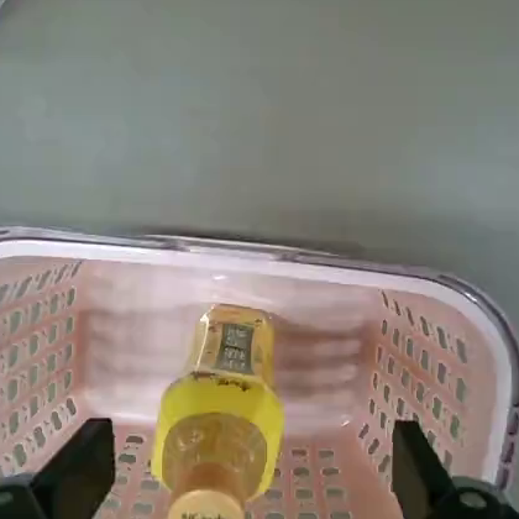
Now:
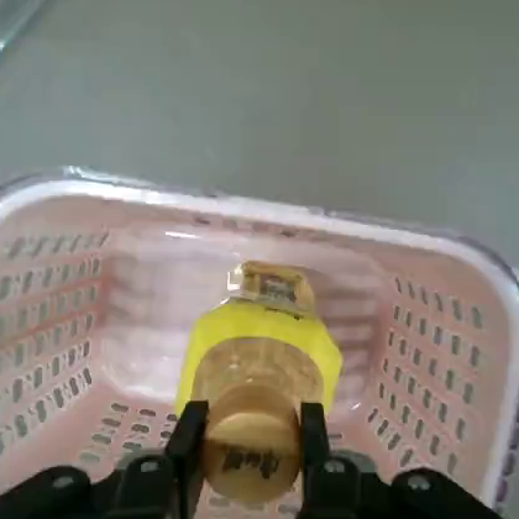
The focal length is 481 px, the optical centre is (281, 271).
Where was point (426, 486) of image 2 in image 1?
on the gripper
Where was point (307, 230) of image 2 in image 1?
[276, 274]
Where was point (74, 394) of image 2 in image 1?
[57, 429]
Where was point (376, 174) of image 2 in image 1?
[358, 184]
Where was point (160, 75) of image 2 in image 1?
[125, 91]
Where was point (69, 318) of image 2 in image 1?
[45, 355]
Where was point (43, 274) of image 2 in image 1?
[9, 321]
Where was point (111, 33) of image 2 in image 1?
[71, 49]
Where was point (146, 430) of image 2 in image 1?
[133, 460]
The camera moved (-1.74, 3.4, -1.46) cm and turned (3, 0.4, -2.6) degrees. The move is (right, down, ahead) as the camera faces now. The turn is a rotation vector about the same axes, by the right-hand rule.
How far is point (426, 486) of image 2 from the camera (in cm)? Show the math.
In image 1: it moves with the camera, so can't triangulate
Estimated depth ≈ 9.9 cm
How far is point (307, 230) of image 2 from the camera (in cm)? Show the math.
In image 1: (276, 274)
Lens distortion: small
With the camera's turn undone = (276, 274) rotated by (-3, -0.4, 2.6) degrees = (272, 299)
Parallax in y = 299 - 230 = 69 px
Pixels from centre = 299 - 271 = 28 px
Depth = (focal length · move down - pixels from centre · move ahead) / parallax = (481 · 3.4 - 28 · (-1.46)) / 69 = (1635.4 - (-40.88)) / 69 = 1676.28 / 69 = 24.3 cm
